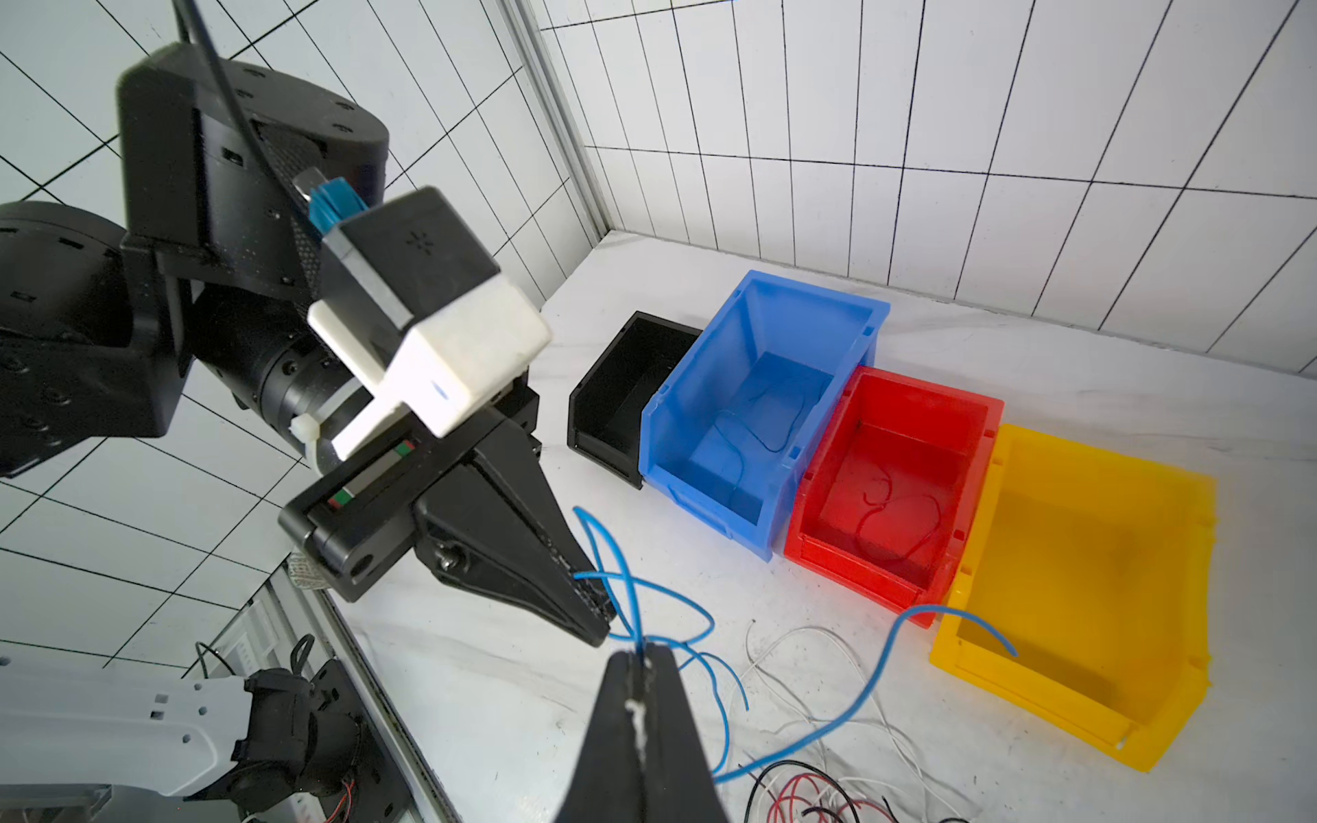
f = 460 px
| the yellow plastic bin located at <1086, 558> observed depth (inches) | 14.6 |
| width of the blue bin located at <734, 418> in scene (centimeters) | 15.4 |
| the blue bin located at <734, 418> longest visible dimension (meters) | 0.248 |
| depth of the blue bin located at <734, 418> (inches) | 21.6 |
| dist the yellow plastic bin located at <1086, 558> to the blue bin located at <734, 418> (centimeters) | 32.2 |
